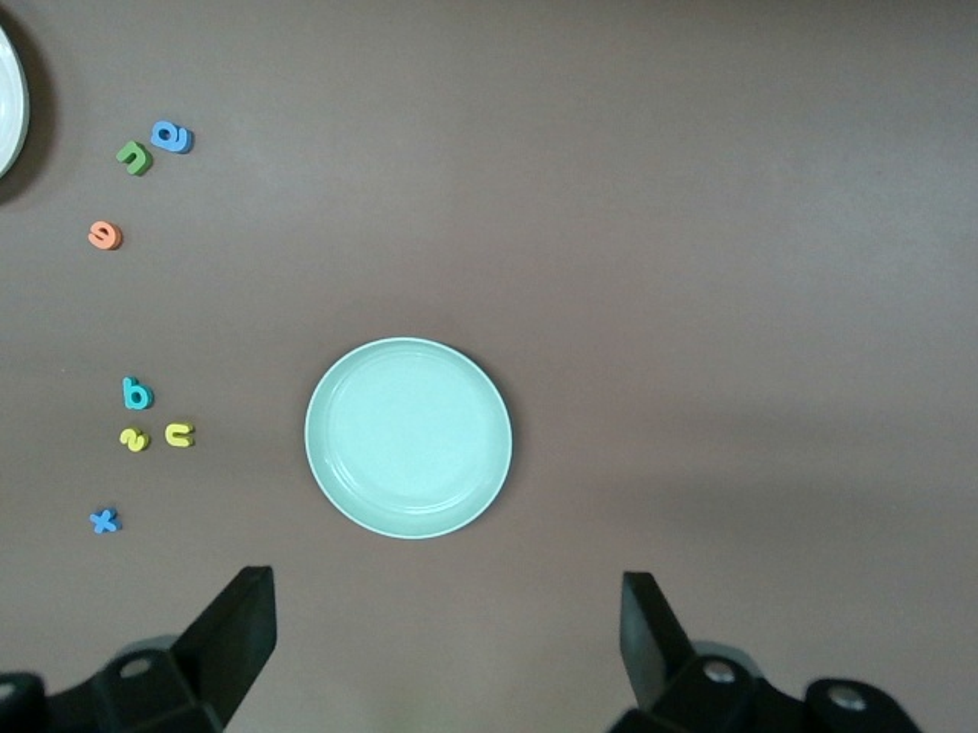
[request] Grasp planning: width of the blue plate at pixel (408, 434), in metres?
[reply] about 0.198m
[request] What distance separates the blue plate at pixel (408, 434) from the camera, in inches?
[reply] about 22.9in
